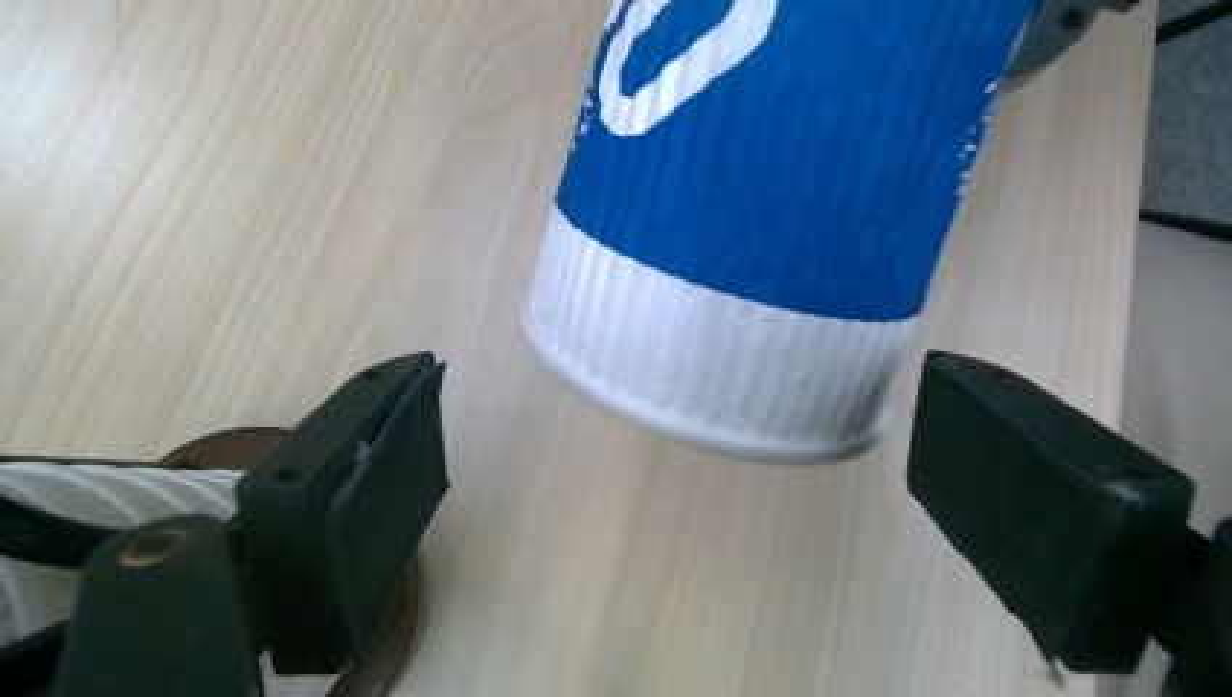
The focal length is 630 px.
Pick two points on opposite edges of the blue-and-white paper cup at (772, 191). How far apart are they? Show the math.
Actual size ≈ 5.9 cm
Endpoints: (579, 127), (940, 248)
Size in the image = √((940 − 579)² + (248 − 127)²) = 381 px
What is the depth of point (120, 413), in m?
0.22
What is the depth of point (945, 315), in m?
0.23
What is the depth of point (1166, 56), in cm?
101.8
